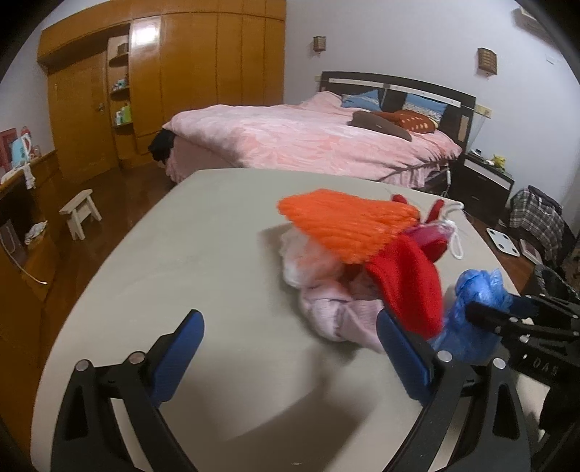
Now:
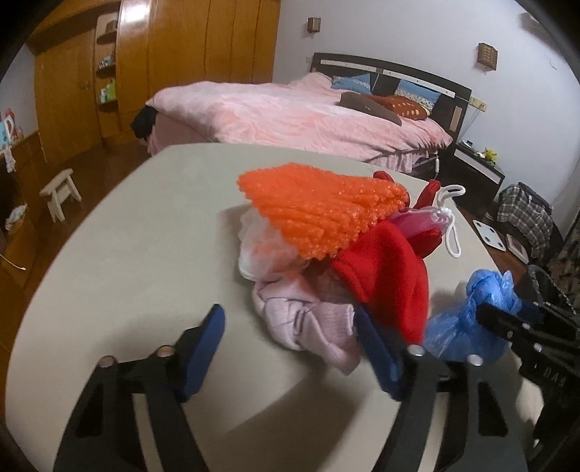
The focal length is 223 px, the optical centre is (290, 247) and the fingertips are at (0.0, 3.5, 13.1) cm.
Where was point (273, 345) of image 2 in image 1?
[316, 339]
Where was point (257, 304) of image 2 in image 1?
[303, 305]
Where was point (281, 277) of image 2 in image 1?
[322, 283]
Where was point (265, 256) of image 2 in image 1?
[308, 267]
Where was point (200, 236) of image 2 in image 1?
[245, 253]
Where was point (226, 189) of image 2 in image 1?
[261, 212]
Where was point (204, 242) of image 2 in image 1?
[249, 258]
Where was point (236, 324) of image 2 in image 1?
[285, 325]
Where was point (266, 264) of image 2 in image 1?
[310, 273]
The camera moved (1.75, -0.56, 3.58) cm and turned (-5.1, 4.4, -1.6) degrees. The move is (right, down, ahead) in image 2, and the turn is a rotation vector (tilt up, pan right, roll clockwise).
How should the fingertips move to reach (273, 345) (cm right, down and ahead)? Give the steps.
In image 1: (316, 339)
Lens distortion: small
Without the rotation = (316, 339) rotated by (5.1, -4.4, 1.6) degrees = (296, 317)
Shift in y = 317 - 345 = -28 px
Pixels from centre = 317 - 247 = 70 px
Depth = (focal length × move down - pixels from centre × move ahead) / shift = (223 × (-0.56) - 70 × 3.58) / (-28) = (-124.88 - 250.6) / (-28) = -375.48 / (-28) = 13.4 cm
Right of the camera ≈ -1.1 cm
Down from the camera ≈ 6.3 cm
From the fingertips = (right, down, depth) - fingertips = (-1.1, 6.3, 13.4) - (0.0, 3.5, 13.1) = (-1.1, 2.8, 0.3) cm
Would the fingertips close on that exact spot? no
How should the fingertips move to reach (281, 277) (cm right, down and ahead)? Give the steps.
In image 1: (322, 283)
Lens distortion: small
Without the rotation = (322, 283) rotated by (5.1, -4.4, 1.6) degrees = (304, 263)
Shift in x = 304 - 281 = 23 px
Pixels from centre = 304 - 290 = 14 px
Depth = (focal length × move right - pixels from centre × move ahead) / shift = (223 × 1.75 - 14 × 3.58) / 23 = (390.25 - 50.12) / 23 = 340.13 / 23 = 14.8 cm
Right of the camera = (x - centre x) × depth / focal length = (281 - 290) × 14.8 / 223 = -0.6 cm
Down from the camera = (y - centre y) × depth / focal length = (277 - 247) × 14.8 / 223 = 2.0 cm
From the fingertips = (right, down, depth) - fingertips = (-0.6, 2.0, 14.8) - (0.0, 3.5, 13.1) = (-0.6, -1.5, 1.7) cm
Would the fingertips close on that exact spot? no
